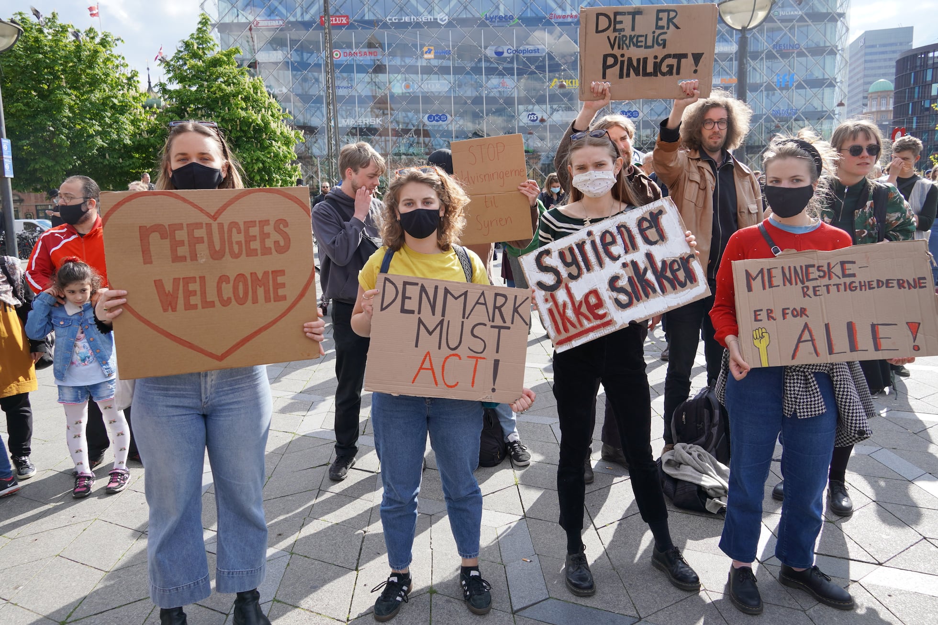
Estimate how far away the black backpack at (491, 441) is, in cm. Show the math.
Endpoints: (495, 408), (490, 467)
Physical span ≈ 38.5 cm
Span in the image = √((495 − 490)² + (467 − 408)²) = 59 px
Focal length ≈ 580 px
Depth = focal length × physical span / span in the image = 580 × 38.5 / 59 = 378.5 cm
